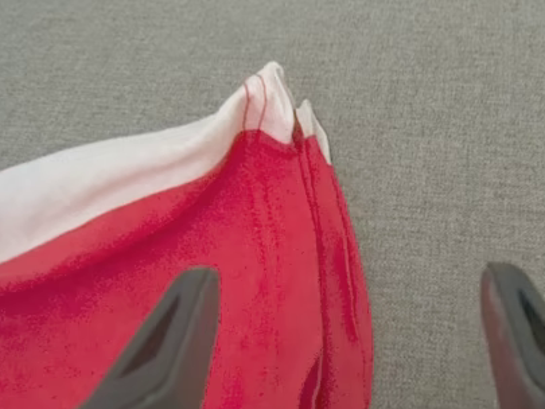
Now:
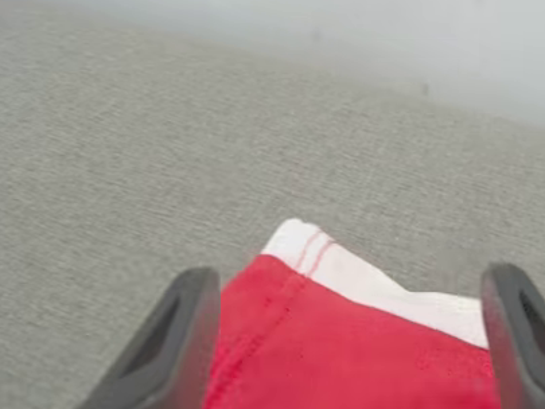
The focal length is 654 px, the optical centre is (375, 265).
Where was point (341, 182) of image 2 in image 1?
[35, 135]
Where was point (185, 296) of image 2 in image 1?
on the gripper
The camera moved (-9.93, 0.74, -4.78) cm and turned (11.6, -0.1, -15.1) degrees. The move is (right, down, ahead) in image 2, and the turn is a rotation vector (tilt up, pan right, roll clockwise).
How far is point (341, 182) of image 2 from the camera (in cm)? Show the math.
Match in image 1: (35, 135)
Lens distortion: small
Corrected for the turn = (35, 135) rotated by (-11.6, 0.1, 15.1) degrees = (74, 187)
Parallax in x = 74 − 341 = -267 px
Pixels from centre = 74 − 375 = -301 px
Depth = (focal length × move right − pixels from centre × move ahead) ÷ parallax = (654 × (-9.93) − (-301) × (-4.78)) ÷ (-267) = (-6494.22 − 1438.78) ÷ (-267) = -7933 ÷ (-267) = 29.7 cm
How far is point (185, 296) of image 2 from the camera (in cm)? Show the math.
Match in image 1: it moves with the camera, so can't triangulate
Depth ≈ 9.9 cm
